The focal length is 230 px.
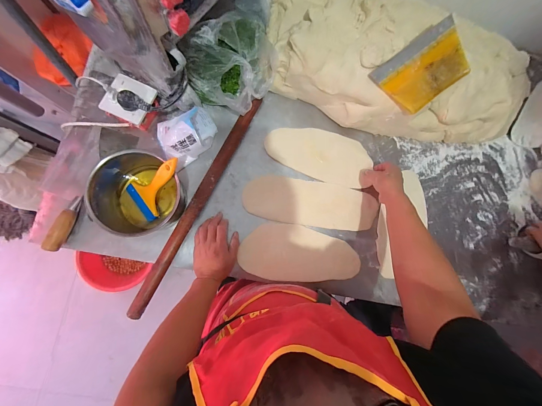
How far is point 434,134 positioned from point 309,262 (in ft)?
1.520

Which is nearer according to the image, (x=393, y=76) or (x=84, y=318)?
(x=393, y=76)

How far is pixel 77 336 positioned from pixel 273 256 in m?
1.193

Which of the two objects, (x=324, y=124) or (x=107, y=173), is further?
(x=324, y=124)

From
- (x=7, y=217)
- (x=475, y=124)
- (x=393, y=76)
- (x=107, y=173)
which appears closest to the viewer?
(x=107, y=173)

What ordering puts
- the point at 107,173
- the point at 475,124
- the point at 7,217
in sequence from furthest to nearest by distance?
the point at 7,217 → the point at 475,124 → the point at 107,173

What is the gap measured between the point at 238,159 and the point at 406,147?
1.460ft

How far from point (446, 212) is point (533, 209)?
0.870 feet

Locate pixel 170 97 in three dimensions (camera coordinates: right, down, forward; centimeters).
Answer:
(-20.5, -21.5, 46.8)

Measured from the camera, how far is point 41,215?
48.3 cm

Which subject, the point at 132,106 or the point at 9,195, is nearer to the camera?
the point at 132,106

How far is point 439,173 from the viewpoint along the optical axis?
2.018ft

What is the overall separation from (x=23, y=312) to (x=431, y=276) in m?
1.647

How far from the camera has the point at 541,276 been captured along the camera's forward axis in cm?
57.2

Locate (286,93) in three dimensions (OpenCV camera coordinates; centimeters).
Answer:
(3.9, -27.1, 56.9)

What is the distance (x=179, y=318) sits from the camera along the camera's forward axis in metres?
0.379

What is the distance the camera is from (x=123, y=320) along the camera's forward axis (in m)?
1.203

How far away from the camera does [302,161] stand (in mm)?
576

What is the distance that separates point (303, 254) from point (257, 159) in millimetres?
252

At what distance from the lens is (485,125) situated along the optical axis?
56.9 centimetres

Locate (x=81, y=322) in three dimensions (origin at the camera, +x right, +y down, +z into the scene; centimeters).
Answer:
(-91.0, 57.4, 110.4)

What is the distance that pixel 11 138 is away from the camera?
0.522m

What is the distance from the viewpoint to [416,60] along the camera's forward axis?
480mm
